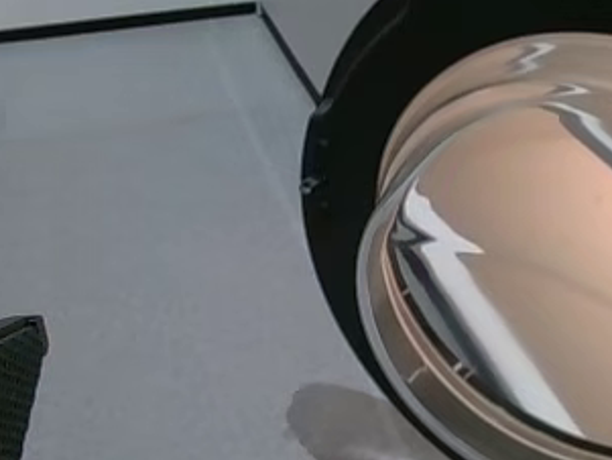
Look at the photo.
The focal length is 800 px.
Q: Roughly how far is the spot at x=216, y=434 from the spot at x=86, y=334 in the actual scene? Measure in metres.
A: 0.212 m
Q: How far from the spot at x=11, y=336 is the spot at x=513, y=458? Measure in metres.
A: 0.427 m
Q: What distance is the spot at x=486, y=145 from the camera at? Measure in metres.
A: 0.407 m
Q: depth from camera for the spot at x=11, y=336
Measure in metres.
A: 0.098 m
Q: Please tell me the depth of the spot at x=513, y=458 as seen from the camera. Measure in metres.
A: 0.474 m
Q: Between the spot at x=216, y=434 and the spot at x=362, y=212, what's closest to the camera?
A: The spot at x=362, y=212
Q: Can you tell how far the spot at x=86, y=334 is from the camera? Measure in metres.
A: 0.930 m
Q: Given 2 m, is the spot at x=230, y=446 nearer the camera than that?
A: Yes
